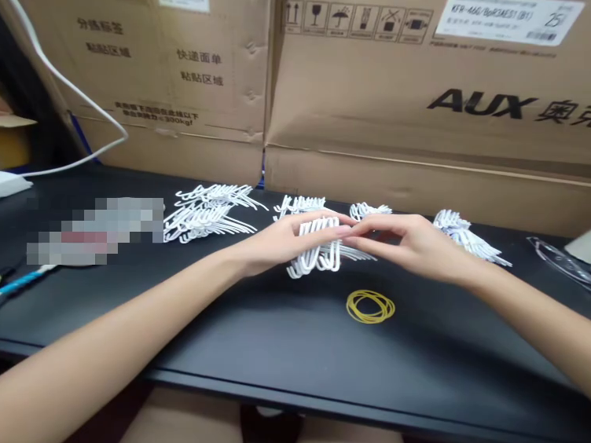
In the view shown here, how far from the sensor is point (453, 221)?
411 millimetres

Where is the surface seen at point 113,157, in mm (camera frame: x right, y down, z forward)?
(-379, -178, 524)

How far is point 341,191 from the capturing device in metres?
0.486

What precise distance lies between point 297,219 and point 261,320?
6.00 inches

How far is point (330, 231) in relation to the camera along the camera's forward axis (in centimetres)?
24.0

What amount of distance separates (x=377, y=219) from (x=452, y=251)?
0.236 feet

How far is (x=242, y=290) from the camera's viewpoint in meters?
0.298

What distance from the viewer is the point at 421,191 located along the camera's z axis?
0.468 meters

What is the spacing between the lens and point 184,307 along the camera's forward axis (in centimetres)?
21.8

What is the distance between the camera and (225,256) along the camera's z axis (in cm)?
23.5

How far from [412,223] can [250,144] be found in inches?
13.70

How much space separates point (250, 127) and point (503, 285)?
43.4 cm

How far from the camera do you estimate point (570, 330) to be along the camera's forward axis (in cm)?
18.6

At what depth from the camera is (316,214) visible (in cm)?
27.1

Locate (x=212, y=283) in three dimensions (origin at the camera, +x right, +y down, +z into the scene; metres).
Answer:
(-0.076, 0.075, 0.233)

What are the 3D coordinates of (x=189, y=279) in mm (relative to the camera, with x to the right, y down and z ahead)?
(-93, 68, 224)
